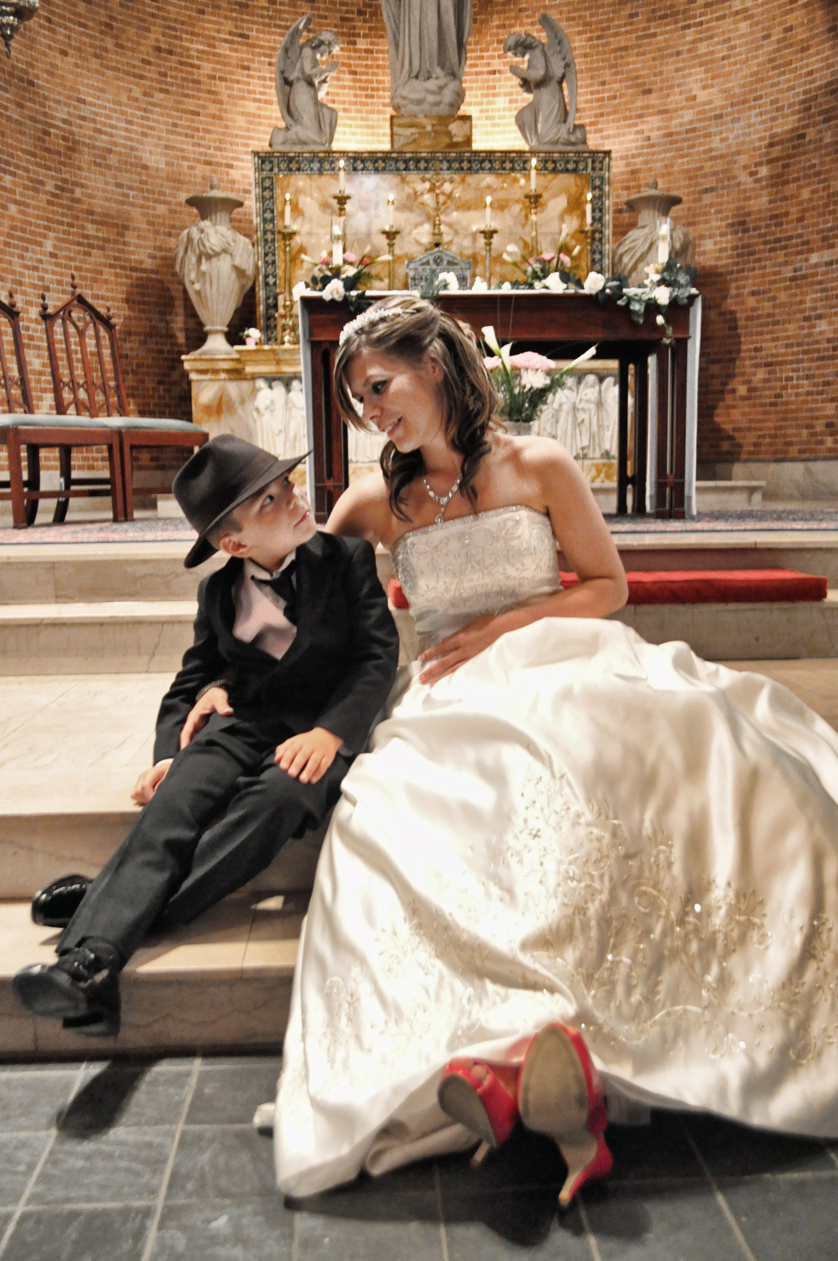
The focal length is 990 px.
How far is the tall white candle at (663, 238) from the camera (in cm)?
542.2
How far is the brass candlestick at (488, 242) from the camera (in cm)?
622.3
